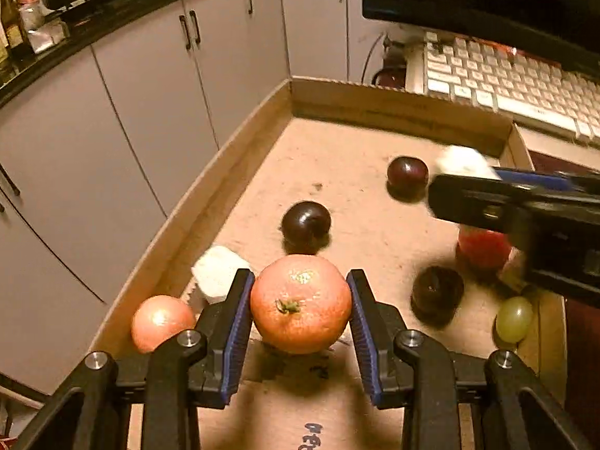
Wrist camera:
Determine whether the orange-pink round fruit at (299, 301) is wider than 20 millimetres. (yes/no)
Yes.

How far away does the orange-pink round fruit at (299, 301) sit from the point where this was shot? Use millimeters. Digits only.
92

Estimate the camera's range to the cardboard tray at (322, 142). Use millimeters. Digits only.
247

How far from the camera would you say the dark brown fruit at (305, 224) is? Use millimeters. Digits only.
164

